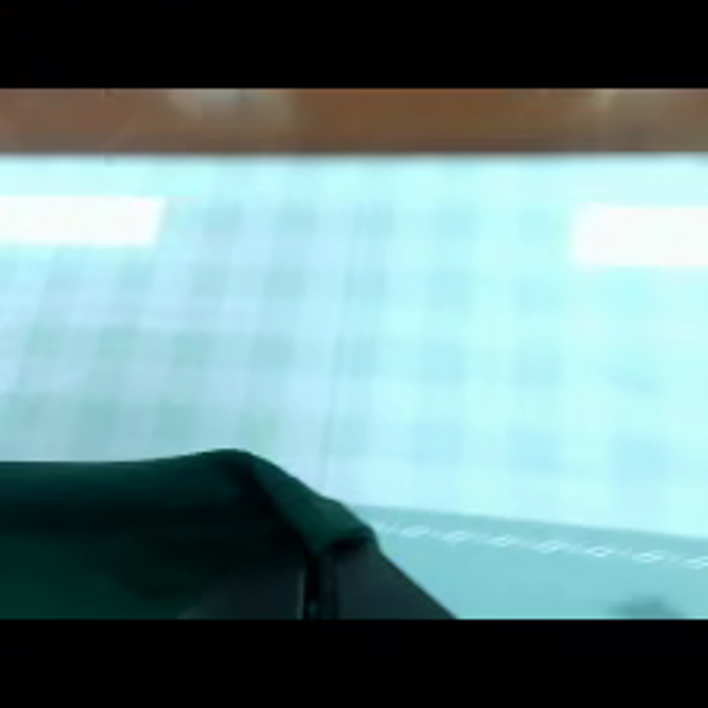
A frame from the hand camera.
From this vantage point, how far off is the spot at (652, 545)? The spot at (652, 545) is at a depth of 558 mm.
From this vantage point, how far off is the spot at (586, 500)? The spot at (586, 500) is at a depth of 582 mm.
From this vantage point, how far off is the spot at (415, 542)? The spot at (415, 542) is at a depth of 586 mm.
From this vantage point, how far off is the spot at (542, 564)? The spot at (542, 564) is at a depth of 563 mm.
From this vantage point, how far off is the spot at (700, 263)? The spot at (700, 263) is at a depth of 650 mm.
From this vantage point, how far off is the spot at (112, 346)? The spot at (112, 346) is at a depth of 724 mm.
